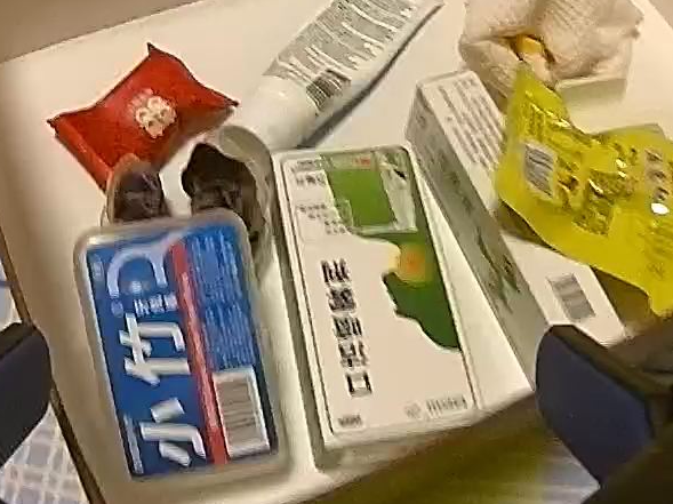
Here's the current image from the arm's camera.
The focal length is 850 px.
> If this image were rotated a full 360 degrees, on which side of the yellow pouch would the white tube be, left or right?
Left.
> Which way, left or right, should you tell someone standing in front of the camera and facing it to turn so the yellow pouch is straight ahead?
Left.
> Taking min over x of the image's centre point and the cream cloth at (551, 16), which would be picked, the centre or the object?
The centre.
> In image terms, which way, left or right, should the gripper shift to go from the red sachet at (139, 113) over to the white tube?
Right.
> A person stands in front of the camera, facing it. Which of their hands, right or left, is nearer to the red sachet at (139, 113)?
Right.
